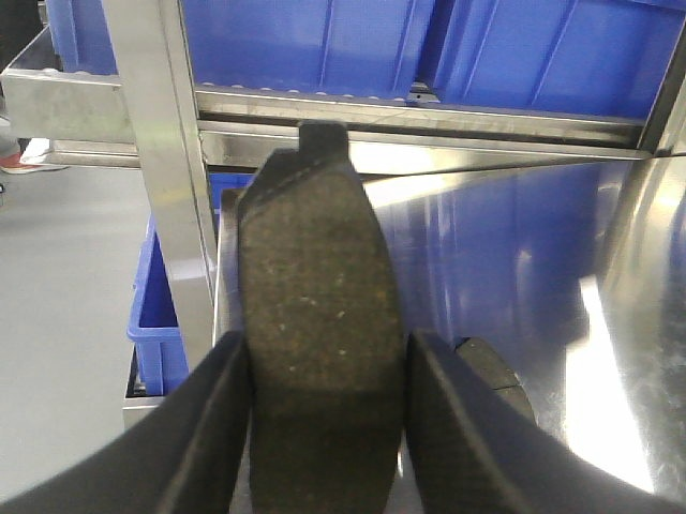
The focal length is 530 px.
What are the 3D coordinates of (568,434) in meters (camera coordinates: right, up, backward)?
(0.154, -0.129, -0.344)

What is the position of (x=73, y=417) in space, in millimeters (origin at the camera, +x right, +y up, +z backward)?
(-602, -431, -1256)

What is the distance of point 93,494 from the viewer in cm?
6.2

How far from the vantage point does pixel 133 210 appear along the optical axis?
1937 millimetres

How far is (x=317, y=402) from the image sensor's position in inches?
4.27

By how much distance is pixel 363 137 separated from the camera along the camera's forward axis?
1.991 feet

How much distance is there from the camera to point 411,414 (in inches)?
4.24

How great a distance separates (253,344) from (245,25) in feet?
1.964

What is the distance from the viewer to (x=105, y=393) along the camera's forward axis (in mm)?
1307

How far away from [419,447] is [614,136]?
71.6 cm

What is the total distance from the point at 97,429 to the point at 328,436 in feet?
4.278

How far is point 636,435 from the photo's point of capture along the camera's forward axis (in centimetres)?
34.3

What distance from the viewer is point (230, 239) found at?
0.521 m

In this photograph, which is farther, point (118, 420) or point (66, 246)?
point (66, 246)

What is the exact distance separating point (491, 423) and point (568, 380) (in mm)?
341

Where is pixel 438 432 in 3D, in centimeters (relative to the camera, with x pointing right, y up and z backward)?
(1.8, -3.3, -9.0)

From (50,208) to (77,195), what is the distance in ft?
0.350

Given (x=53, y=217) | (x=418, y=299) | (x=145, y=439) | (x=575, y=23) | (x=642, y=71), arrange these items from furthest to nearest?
(x=53, y=217) > (x=642, y=71) > (x=575, y=23) > (x=418, y=299) > (x=145, y=439)

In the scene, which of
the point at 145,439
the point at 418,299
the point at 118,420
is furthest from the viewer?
the point at 118,420

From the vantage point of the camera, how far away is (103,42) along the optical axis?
61.2cm

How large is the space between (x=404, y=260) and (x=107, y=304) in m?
1.293

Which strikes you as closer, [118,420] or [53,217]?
[118,420]

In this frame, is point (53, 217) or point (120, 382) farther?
point (53, 217)
